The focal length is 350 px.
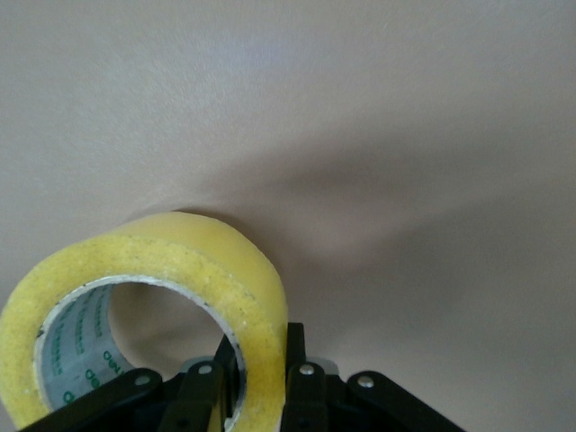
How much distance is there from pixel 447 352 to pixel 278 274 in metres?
0.109

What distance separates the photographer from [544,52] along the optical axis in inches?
6.54

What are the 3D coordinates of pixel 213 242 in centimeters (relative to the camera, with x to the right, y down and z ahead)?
(-3.0, 1.0, 13.7)

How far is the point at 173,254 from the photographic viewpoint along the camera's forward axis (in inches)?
4.61

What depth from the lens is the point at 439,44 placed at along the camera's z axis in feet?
0.544

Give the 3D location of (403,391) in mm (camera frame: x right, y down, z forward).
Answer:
(35, 53, 105)

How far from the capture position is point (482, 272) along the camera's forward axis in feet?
0.624

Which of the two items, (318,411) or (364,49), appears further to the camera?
(364,49)

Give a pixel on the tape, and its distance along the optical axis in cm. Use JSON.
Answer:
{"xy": [180, 261], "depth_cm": 11.8}

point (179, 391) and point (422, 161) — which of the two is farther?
point (422, 161)

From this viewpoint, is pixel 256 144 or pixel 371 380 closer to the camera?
pixel 371 380

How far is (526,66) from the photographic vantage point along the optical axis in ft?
0.550

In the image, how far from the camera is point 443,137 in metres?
0.175

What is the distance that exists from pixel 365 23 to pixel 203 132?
9.4cm

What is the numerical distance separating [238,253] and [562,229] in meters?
0.172

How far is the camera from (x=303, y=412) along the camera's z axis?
0.090 m

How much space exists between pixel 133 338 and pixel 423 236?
175mm

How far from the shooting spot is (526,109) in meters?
0.172
